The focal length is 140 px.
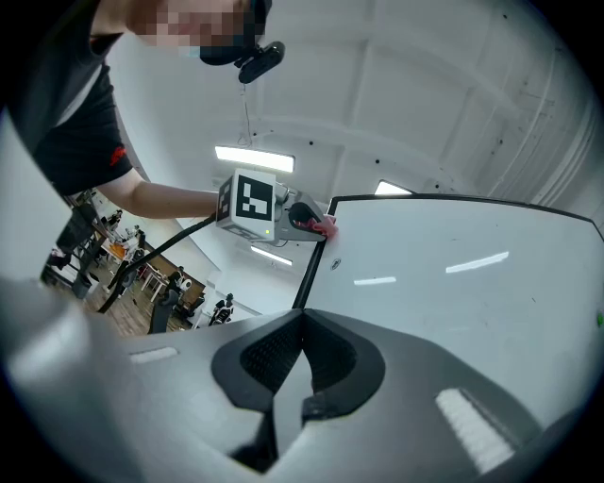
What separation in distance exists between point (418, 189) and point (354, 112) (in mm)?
1633

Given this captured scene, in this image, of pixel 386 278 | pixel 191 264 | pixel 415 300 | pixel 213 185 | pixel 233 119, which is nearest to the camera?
pixel 415 300

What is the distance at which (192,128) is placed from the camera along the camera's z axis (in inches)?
84.34

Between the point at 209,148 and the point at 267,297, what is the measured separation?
4.466 m

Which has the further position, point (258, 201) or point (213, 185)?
point (213, 185)

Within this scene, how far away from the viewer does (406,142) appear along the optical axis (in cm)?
160.3

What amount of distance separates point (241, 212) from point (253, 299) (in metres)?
4.871

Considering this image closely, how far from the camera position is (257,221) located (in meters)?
0.168

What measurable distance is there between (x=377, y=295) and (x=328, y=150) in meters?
2.481

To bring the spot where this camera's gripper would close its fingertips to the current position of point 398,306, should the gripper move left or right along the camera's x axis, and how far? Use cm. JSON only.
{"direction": "right", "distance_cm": 14.6}

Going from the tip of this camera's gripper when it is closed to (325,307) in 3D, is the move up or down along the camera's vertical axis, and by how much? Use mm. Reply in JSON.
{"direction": "down", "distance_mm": 54}

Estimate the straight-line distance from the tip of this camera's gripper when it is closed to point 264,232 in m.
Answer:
0.102

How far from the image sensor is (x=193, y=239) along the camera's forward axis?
322.8 centimetres

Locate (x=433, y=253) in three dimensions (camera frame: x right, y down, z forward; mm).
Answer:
(230, 24, 196)

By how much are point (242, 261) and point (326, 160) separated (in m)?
4.382

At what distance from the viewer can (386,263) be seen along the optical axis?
0.731ft

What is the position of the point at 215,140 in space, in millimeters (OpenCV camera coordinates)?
(-1817, -2097, 2363)

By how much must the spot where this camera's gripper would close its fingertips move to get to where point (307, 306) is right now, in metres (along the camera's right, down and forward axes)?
(0.015, 0.057, 0.117)

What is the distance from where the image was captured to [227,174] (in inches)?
118.58

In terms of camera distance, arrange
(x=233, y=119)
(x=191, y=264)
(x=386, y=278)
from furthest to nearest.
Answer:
1. (x=191, y=264)
2. (x=233, y=119)
3. (x=386, y=278)

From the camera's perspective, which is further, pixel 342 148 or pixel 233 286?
pixel 233 286

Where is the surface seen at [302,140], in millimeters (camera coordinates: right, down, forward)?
(7, -1658, 2090)

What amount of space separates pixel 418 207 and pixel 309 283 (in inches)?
11.93

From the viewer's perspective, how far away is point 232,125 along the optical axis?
2.080m

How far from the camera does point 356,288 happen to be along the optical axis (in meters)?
0.215

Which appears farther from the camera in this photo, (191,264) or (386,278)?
(191,264)

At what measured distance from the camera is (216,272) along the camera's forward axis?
15.422ft
